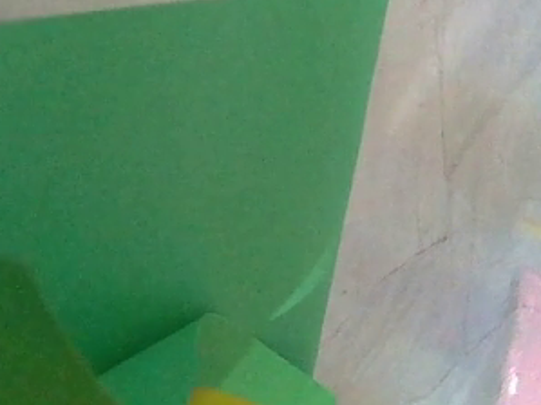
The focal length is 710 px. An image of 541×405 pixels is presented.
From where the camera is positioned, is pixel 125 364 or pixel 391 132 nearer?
pixel 125 364

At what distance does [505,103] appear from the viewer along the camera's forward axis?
0.489 ft

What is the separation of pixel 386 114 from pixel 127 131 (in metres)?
0.054

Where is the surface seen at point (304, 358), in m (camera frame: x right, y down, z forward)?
(0.005, 0.025, 0.118)

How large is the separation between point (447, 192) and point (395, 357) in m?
0.037

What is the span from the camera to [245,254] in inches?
3.59

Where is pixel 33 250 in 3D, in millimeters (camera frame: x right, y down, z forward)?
(-22, 4, 63)

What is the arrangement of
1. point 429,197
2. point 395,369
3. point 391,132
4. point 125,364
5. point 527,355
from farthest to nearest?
point 527,355 > point 395,369 > point 429,197 > point 391,132 > point 125,364

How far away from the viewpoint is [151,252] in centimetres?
7.7

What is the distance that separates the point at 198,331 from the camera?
8.7cm

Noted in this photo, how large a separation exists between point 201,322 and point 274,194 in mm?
18

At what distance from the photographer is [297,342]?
11.4 cm

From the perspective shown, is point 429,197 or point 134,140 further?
point 429,197

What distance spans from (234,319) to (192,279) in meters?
0.013

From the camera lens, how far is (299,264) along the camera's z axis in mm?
104

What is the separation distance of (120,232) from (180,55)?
0.019 meters

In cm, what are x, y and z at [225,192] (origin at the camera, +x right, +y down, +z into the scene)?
(-0.5, -0.1, 8.3)

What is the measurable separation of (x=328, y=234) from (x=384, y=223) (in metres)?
0.022

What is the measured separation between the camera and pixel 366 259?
0.412 feet

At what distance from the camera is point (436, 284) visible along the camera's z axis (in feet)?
0.521

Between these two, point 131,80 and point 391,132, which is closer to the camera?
point 131,80

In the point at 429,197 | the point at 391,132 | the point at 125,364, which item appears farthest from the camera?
the point at 429,197

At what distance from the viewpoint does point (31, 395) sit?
0.068 metres
